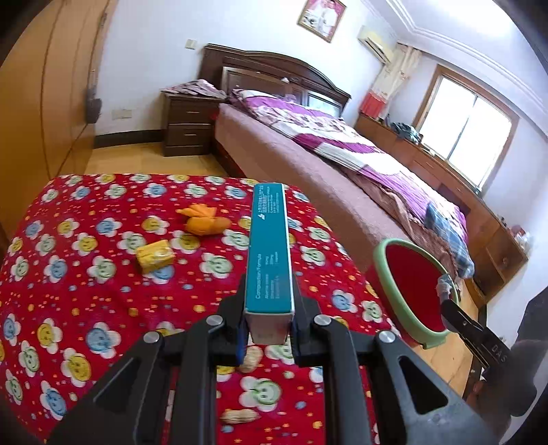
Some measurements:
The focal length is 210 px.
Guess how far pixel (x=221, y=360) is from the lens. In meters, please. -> ~0.061 m
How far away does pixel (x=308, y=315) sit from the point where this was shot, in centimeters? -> ~8.0 cm
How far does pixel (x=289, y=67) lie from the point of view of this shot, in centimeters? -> ~175.9 cm
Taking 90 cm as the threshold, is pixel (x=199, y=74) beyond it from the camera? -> yes
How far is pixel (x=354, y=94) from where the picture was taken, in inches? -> ~99.2 in
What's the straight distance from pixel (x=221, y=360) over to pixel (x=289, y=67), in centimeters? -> ~243.7 cm
